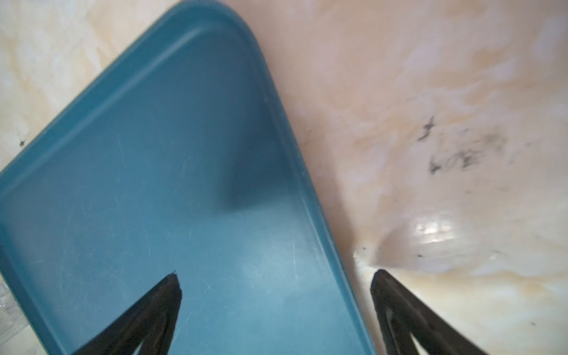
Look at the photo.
Question: Give the along-axis distance from the fingertip plane to the dark teal tray located at (160, 181). (Unit: cm)
Answer: 5.5 centimetres

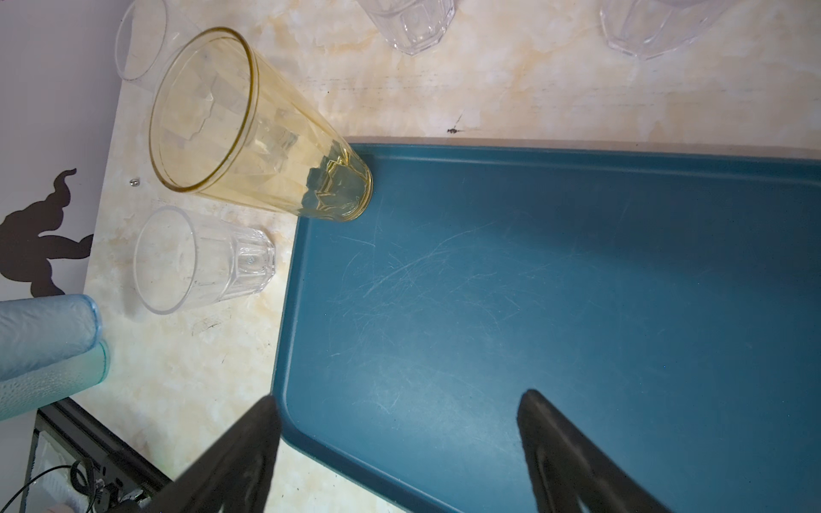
Question: Give the along-axis distance from the fingertip plane to the dark teal tray located at (614, 282). (Unit: cm)
Answer: 10.4 centimetres

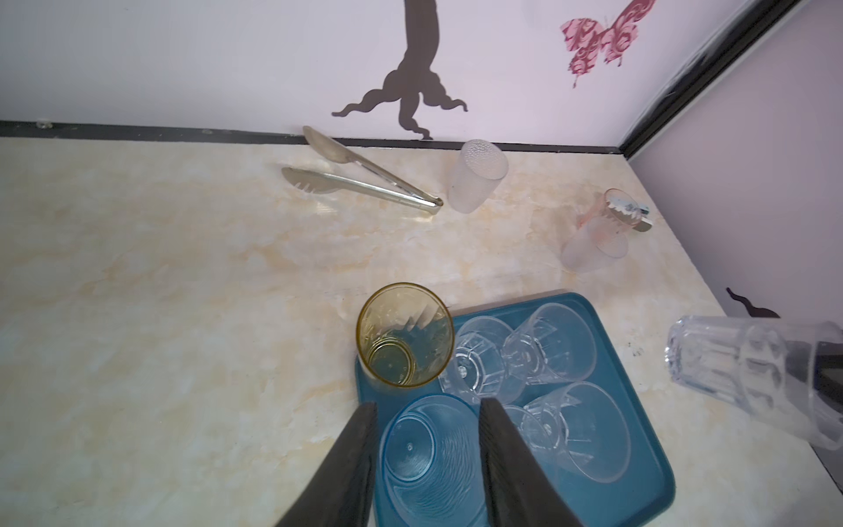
Question: Give the along-axis distance from the fingertip plane to the tray located at (628, 502). (Unit: cm)
Answer: 12.9 centimetres

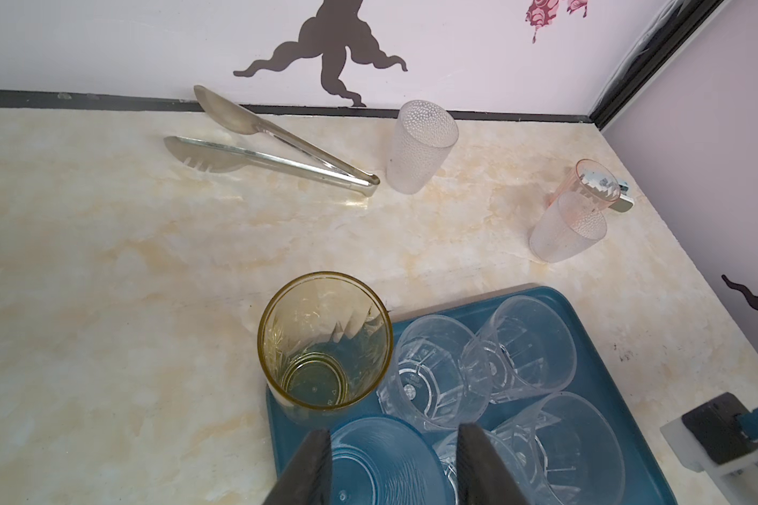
Question: Give the along-axis distance from the fingertip plane to the tray located at (648, 498). (Unit: cm)
Answer: 16.2 centimetres

